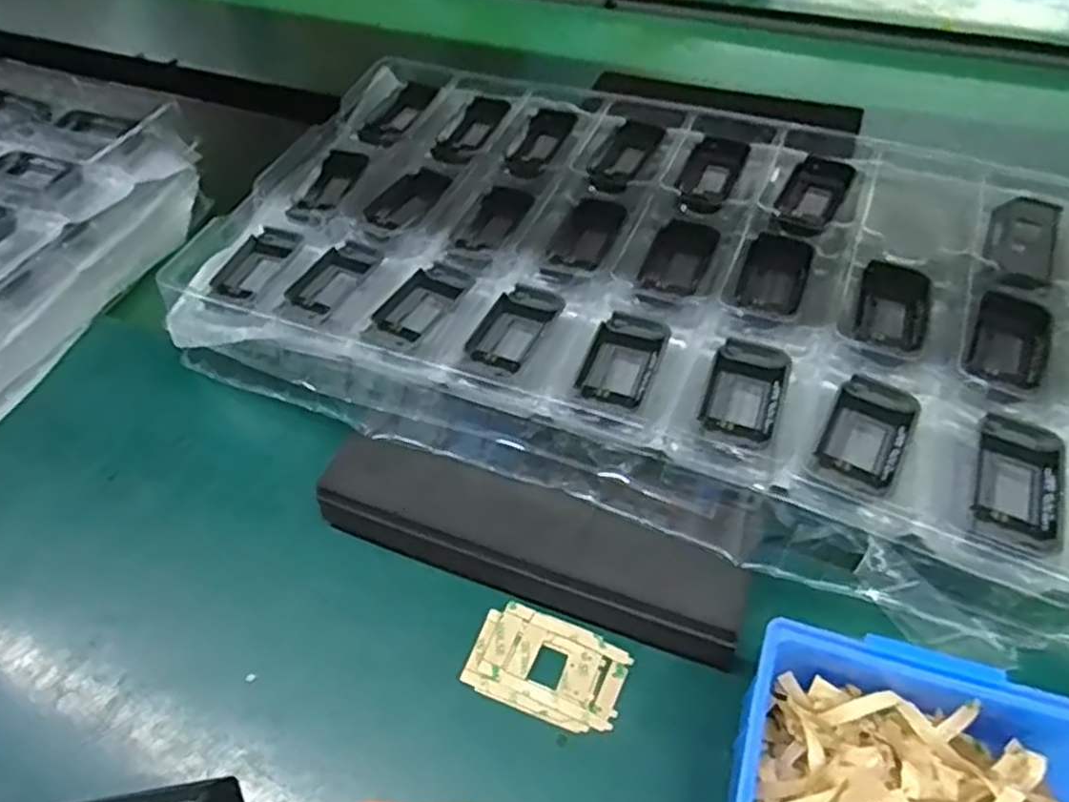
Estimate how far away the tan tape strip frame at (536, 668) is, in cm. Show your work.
Opposite edges: (469, 652), (617, 715)
Real size ~ 7.7 cm
Apparent size = sqrt((617 - 469)**2 + (715 - 652)**2) = 161 px
Focal length ~ 740 px
Depth = focal length * real size / apparent size = 740 * 7.7 / 161 = 35.4 cm
